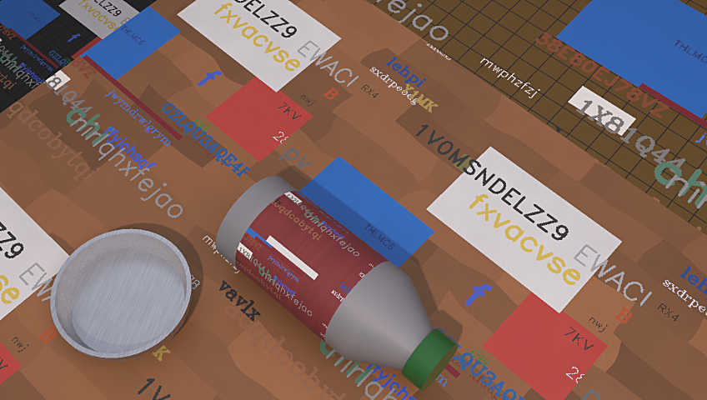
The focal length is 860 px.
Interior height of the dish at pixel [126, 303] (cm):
1.5
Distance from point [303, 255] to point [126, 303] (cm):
11.3
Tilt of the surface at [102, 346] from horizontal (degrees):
0
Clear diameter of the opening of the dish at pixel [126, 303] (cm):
7.1
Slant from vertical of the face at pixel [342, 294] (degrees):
68
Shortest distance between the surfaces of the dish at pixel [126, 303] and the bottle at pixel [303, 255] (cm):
1.8
